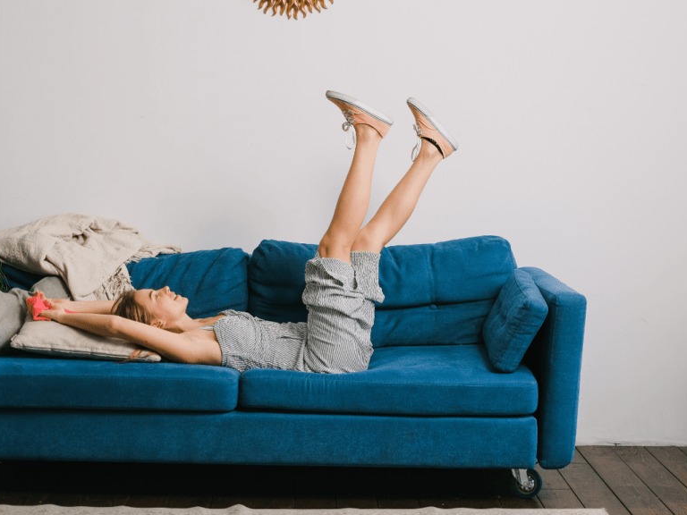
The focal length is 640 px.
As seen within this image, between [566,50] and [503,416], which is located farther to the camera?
[566,50]

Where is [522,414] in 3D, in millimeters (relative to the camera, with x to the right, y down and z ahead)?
(562, 493, 2027)

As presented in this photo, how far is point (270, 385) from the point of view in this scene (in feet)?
6.53

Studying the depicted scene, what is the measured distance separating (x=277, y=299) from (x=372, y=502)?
85 cm

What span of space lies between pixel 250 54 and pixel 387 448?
171cm

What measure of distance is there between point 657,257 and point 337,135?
4.83ft

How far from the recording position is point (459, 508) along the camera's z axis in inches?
79.8

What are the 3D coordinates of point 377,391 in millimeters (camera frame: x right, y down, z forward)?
(103, 413, 1985)

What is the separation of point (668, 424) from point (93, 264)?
2.48m

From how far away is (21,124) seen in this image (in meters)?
2.71

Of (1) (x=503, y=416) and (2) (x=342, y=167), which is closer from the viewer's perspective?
(1) (x=503, y=416)

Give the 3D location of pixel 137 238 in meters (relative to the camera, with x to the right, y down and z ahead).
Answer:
(-0.85, -0.08, 2.63)

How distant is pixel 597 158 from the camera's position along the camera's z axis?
9.08 ft

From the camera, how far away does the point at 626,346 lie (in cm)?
281

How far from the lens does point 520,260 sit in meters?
2.81

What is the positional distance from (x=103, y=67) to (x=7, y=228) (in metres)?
0.80

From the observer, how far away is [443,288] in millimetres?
2499

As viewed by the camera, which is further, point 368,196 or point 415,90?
point 415,90

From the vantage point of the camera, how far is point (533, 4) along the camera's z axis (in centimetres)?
273

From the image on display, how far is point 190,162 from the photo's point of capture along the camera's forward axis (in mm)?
2758

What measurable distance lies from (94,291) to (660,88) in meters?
2.45
